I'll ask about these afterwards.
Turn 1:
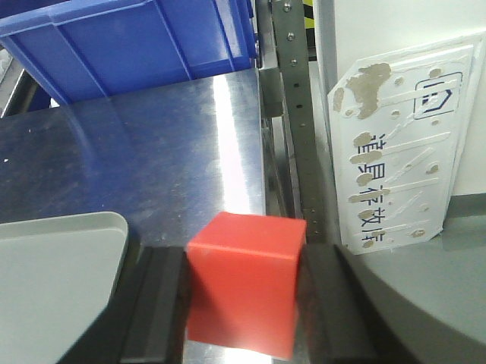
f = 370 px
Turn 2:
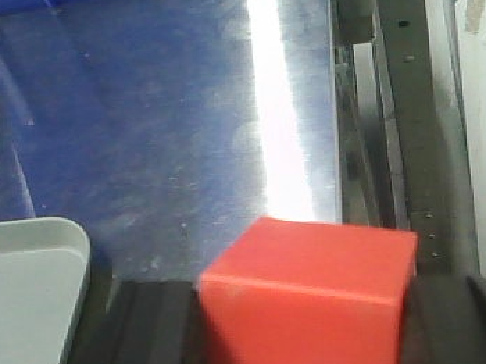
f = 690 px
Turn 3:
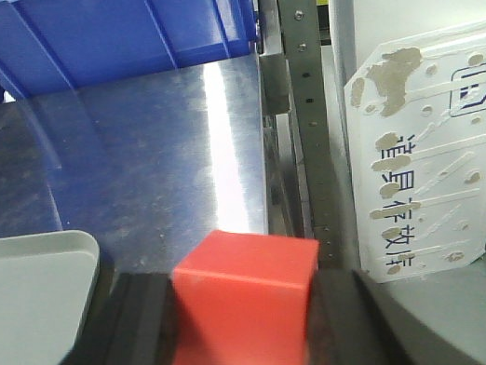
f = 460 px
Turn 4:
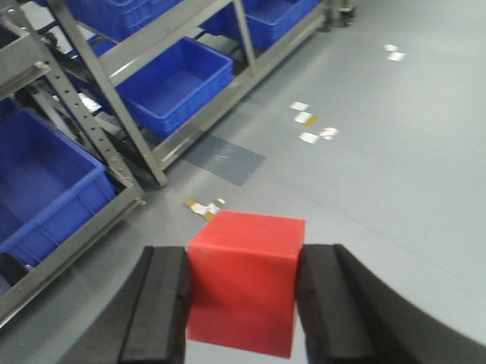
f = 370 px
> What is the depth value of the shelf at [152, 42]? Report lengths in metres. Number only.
1.147
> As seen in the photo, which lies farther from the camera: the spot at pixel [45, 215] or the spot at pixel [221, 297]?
spot at pixel [45, 215]
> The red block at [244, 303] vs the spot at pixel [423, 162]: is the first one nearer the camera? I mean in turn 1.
Yes.
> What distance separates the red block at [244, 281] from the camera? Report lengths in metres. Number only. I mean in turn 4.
0.108
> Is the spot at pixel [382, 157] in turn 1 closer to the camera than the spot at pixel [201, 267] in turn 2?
No.
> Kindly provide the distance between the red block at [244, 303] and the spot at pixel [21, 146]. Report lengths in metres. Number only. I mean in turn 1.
0.495
